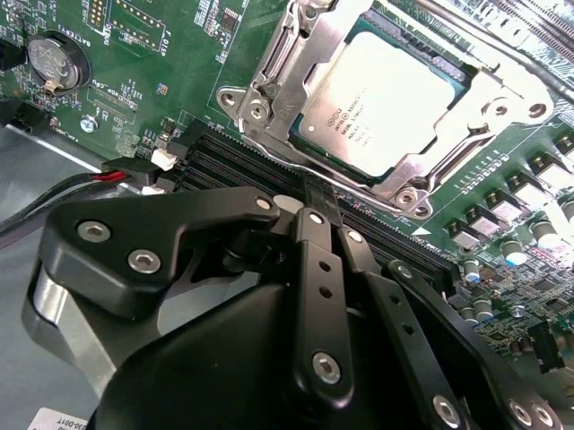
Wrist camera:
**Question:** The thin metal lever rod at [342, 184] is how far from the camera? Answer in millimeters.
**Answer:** ~151 mm

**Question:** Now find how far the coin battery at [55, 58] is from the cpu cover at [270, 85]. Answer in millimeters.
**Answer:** ~85 mm

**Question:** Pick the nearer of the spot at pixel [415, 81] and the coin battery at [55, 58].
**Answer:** the spot at pixel [415, 81]

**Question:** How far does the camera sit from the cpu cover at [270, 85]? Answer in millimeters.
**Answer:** ~127 mm

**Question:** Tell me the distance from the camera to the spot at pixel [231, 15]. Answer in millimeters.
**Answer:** ~119 mm

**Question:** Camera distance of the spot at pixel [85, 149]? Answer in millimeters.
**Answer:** ~170 mm

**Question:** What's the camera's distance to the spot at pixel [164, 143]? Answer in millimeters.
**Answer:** ~159 mm

